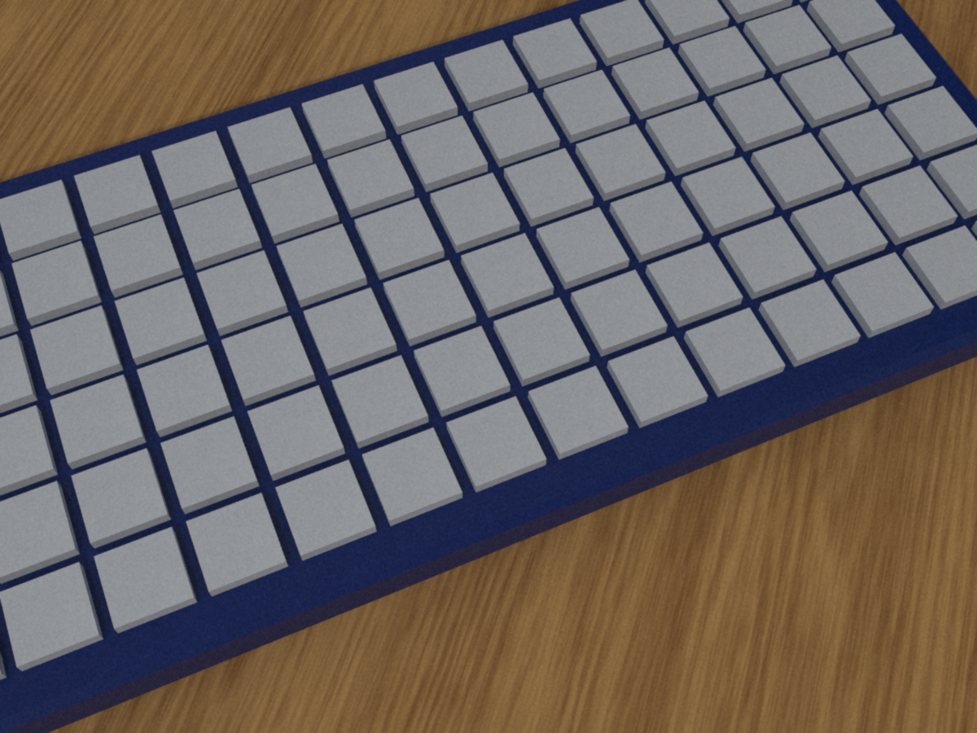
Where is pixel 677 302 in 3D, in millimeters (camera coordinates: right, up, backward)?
(42, 14, -268)

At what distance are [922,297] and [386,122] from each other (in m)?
0.13

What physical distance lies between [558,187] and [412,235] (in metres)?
0.04

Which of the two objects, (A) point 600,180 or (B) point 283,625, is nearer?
(B) point 283,625

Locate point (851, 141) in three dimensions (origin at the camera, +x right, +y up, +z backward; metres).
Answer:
(0.088, 0.055, -0.290)

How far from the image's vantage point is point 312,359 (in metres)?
0.26

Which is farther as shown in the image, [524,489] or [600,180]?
[600,180]

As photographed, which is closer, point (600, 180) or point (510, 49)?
point (600, 180)

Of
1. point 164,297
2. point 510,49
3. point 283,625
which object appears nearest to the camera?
point 283,625

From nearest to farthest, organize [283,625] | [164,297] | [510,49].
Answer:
[283,625] < [164,297] < [510,49]

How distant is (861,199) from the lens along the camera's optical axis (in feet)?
0.94

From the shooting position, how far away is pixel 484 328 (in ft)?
0.88

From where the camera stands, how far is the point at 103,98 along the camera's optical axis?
318mm

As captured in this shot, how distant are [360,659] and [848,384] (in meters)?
0.12

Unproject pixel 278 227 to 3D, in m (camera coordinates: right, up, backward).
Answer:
(-0.049, 0.032, -0.277)

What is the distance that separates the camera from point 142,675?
0.23 metres

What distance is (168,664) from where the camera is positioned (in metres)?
0.23

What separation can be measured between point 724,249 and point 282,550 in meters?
0.12

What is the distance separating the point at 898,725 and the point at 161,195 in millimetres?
201

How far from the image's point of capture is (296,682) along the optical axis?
0.24 m

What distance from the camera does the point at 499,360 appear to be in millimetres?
264

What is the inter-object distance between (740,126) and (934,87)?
5.3cm

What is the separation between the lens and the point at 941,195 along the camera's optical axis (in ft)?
0.93
